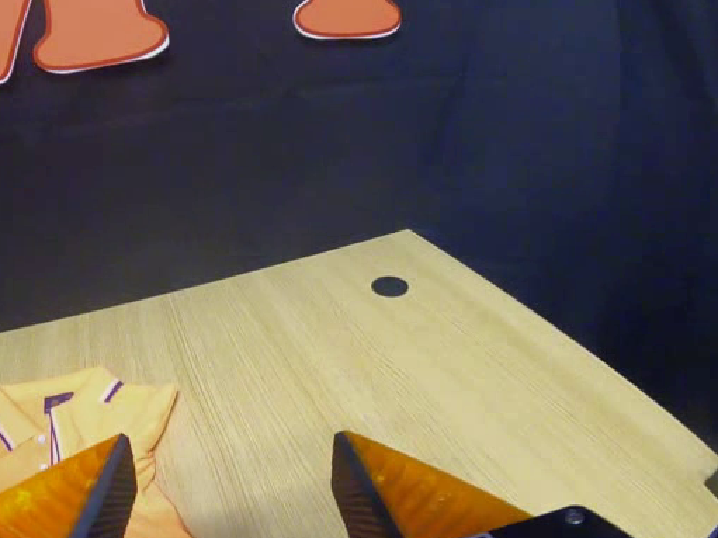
The table near (439, 358) is at a depth of 0.510 metres.
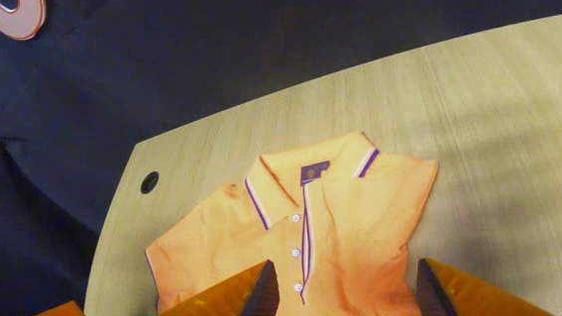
The spot at (535, 92) is at a depth of 0.261 metres.
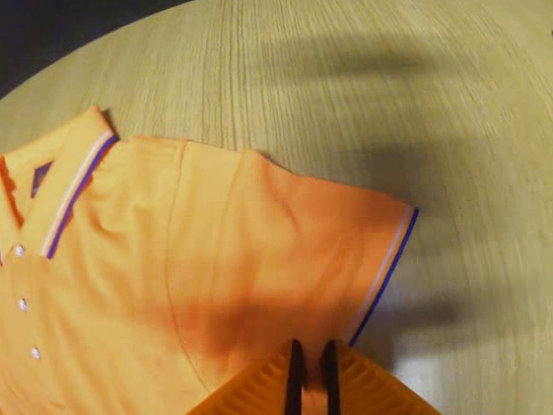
The sleeve near (327, 268) is at a depth of 0.145 metres.
